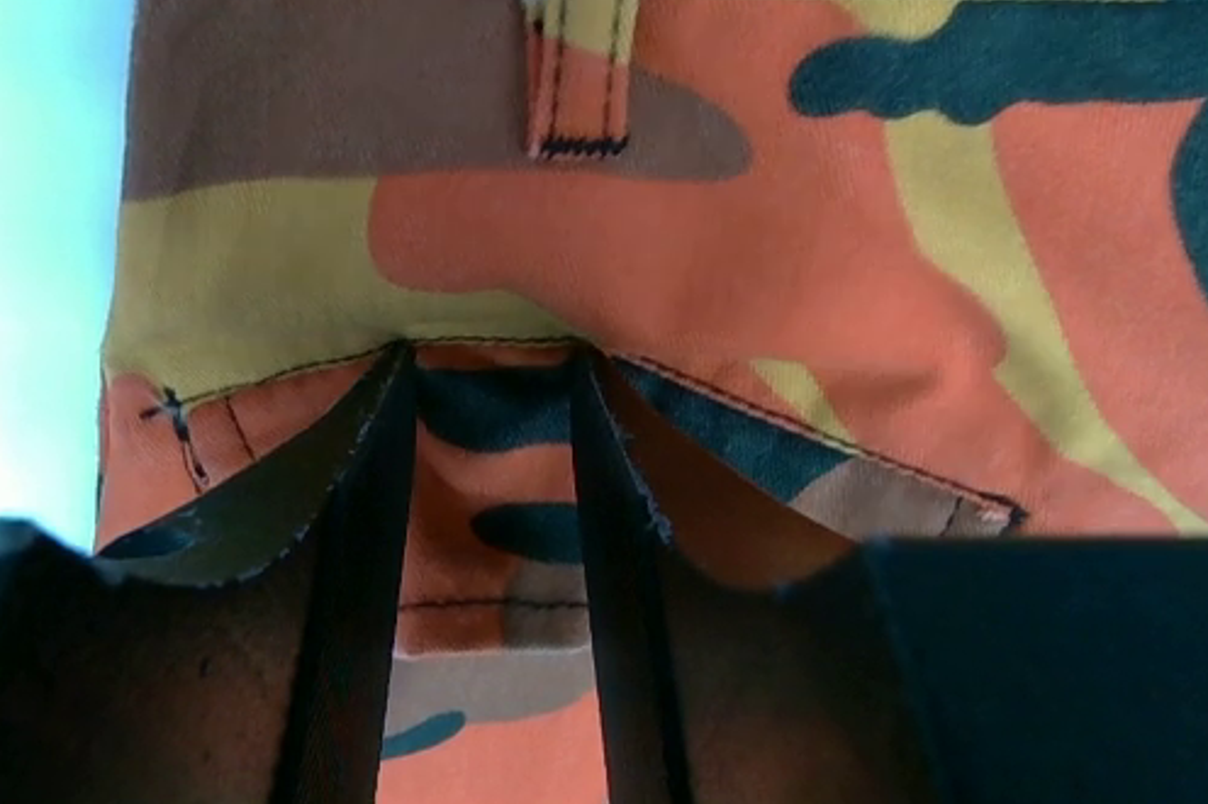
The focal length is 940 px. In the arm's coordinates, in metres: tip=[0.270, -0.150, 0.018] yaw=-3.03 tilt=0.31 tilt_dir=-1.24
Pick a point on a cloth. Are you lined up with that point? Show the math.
Cloth: pixel (902, 174)
Where the gripper would land: (477, 387)
Offset right in the image ≈ 0.050 m
Offset up in the image ≈ 0.050 m
Image right, in the arm's axes = (cos(yaw), sin(yaw)) = (cos(-3.03), sin(-3.03)) = (-0.994, -0.111)
Image up, in the arm's axes = (-sin(yaw), cos(yaw)) = (0.111, -0.994)
Move = offset right × image right + offset up × image up = 0.050 × (-0.994, -0.111) + 0.050 × (0.111, -0.994) = (-0.044, -0.055) m
New position = tip + move = (0.270, -0.150) + (-0.044, -0.055) = (0.226, -0.205) m
Distance to move = √((-0.044)² + (-0.055)²) = 0.070 m
Lined up (within 0.02 m)? 0.070 ≥ 0.02, so no
